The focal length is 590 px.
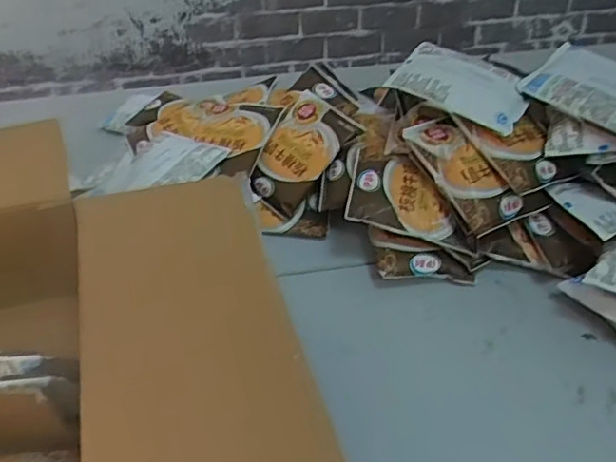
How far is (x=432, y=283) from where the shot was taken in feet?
1.885

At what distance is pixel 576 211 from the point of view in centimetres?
56.0

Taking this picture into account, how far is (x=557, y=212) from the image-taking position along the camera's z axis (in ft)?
1.906

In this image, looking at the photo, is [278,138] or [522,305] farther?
[278,138]

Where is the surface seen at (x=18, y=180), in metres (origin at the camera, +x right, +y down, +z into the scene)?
(-0.261, -0.046, 0.533)

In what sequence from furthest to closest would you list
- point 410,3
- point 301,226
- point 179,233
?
point 410,3
point 301,226
point 179,233

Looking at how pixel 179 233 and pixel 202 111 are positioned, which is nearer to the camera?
pixel 179 233

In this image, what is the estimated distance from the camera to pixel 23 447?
0.432m

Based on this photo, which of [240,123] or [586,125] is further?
[240,123]

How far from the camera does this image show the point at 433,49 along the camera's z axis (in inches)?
24.83

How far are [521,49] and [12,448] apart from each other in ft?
3.918

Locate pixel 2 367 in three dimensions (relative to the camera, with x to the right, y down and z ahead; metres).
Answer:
(-0.203, 0.091, 0.392)

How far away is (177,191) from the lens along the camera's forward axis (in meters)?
0.526

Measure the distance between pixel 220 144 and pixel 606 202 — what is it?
0.398 m

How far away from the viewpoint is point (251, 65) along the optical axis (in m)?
1.144

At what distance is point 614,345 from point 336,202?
0.964 feet

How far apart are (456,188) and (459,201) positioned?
0.012 meters

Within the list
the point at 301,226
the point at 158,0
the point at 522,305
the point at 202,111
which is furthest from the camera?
the point at 158,0

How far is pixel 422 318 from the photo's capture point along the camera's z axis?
560 mm

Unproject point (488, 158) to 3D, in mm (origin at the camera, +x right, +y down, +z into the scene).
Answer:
(172, -69, 565)

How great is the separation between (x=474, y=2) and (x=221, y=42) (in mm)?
512

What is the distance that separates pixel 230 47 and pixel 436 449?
2.665ft

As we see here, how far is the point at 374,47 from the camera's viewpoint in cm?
118.8
